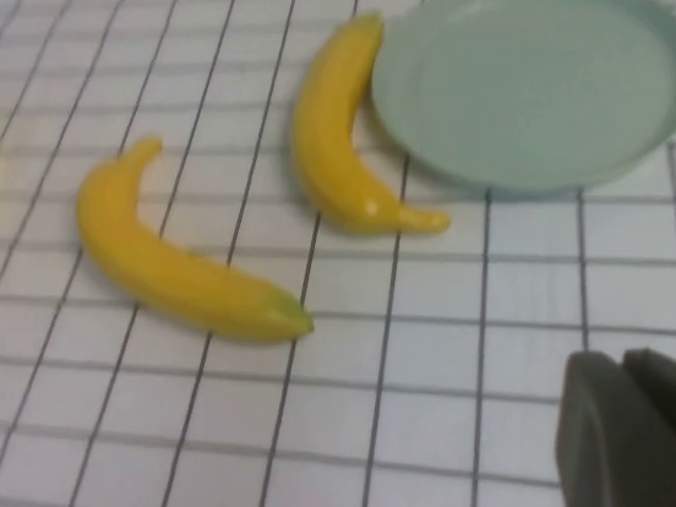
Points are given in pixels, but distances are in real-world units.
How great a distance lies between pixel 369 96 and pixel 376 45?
32mm

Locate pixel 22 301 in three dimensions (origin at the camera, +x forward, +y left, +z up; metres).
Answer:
(0.454, 0.191, -0.030)

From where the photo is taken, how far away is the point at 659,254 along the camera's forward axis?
1.251 feet

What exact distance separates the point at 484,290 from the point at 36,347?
0.257 meters

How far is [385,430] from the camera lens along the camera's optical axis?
0.358m

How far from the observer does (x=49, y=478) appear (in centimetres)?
38.1

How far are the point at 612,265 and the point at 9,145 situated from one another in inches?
16.51

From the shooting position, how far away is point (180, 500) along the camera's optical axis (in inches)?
14.18

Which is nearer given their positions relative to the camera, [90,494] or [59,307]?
[90,494]

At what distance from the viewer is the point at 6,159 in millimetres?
533

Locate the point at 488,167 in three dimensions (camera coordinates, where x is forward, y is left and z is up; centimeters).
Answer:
(43.1, -8.7, 5.0)

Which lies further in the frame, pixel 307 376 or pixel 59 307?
pixel 59 307

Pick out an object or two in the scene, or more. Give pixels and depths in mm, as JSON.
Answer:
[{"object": "green plate", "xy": [535, 72], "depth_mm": 466}]

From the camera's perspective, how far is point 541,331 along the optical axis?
0.370 meters

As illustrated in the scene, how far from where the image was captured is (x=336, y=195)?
410 millimetres

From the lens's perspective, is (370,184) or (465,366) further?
(370,184)

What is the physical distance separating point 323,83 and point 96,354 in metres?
0.208

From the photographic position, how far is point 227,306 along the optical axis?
38.5cm
